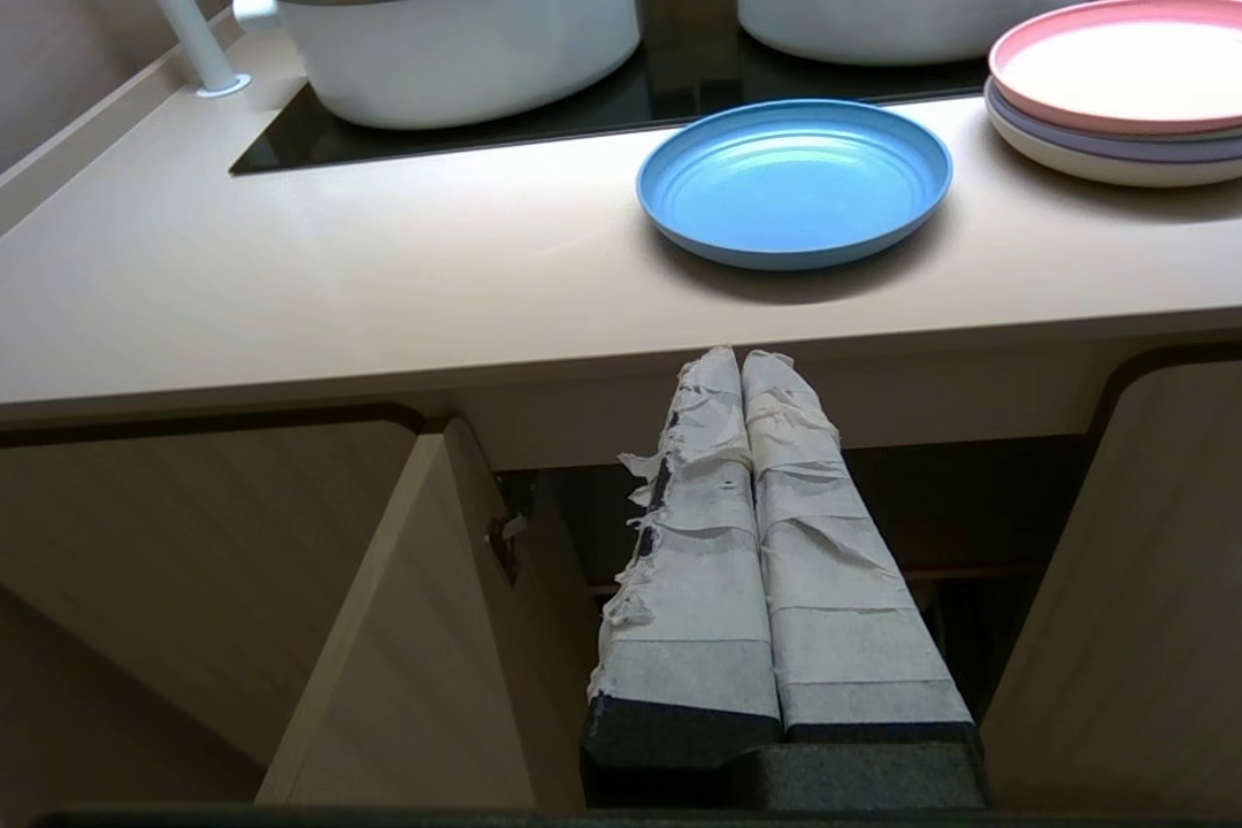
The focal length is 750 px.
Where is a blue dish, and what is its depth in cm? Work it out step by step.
Location: (791, 185)
Endpoints: (637, 185), (949, 185)
Apparent span = 949 - 637 = 312 px
Real span ≈ 19.6 cm
Distance from the camera = focal length * real span / apparent span = 750 * 19.6 / 312 = 47.1 cm
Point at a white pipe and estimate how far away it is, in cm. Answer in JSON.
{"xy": [223, 82], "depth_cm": 77.3}
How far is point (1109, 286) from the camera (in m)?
0.40
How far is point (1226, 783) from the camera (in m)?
0.87
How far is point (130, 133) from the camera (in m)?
0.72
